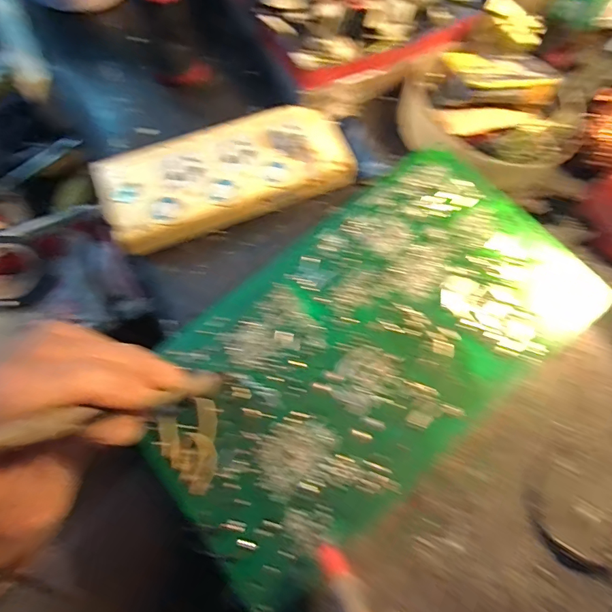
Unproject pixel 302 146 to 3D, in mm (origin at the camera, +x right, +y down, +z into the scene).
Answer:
(-2, -121, 307)

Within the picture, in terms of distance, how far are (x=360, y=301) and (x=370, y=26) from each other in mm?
251

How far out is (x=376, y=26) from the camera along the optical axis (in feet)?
1.123

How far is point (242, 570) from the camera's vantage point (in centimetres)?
22.5

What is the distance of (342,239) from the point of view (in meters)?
0.277

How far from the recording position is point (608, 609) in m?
0.239

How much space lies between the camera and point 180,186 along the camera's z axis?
300mm

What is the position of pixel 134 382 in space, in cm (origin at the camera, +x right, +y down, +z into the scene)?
(-6.9, 3.1, 17.1)

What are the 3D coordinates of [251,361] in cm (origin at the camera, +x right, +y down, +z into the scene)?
(-3.3, 3.4, 25.8)

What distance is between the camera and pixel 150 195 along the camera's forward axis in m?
0.300

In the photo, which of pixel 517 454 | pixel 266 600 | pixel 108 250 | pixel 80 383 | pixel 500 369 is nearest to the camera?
pixel 80 383

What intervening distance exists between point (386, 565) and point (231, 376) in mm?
141

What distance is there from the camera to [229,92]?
1.248 ft

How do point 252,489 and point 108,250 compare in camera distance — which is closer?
point 252,489

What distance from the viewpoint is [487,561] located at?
24.8 cm

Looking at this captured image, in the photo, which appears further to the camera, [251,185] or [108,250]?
[108,250]

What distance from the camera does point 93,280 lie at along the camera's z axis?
1.276 feet

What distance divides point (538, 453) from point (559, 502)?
2.9cm

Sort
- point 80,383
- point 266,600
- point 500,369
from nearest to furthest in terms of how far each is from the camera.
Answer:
point 80,383 < point 266,600 < point 500,369

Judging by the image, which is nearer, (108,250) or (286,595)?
(286,595)

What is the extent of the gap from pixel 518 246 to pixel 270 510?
22.4 centimetres

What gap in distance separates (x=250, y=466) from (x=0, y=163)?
435 mm

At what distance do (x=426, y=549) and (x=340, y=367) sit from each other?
0.387ft
